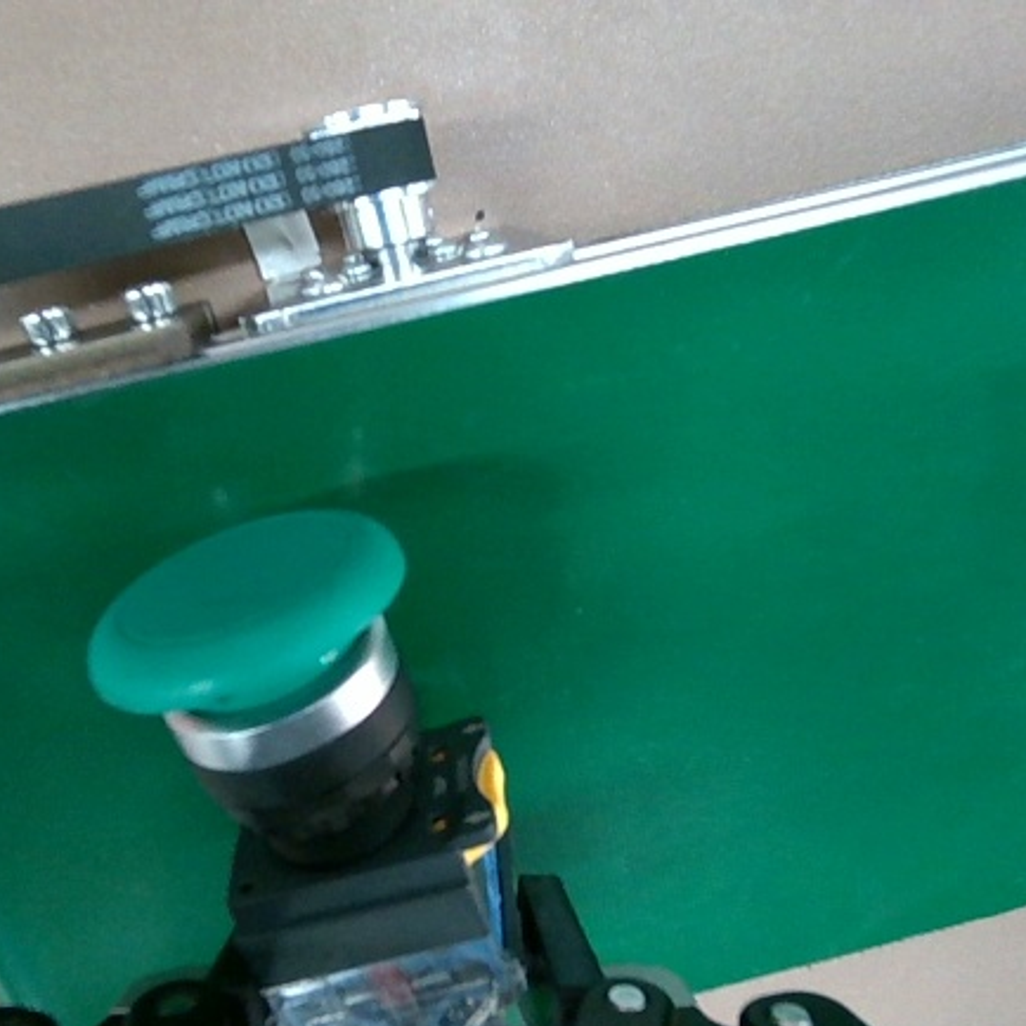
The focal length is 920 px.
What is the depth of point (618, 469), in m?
0.14
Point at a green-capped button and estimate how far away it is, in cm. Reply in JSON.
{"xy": [242, 615], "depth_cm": 10.3}
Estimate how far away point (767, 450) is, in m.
0.14
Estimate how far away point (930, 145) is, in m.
0.20
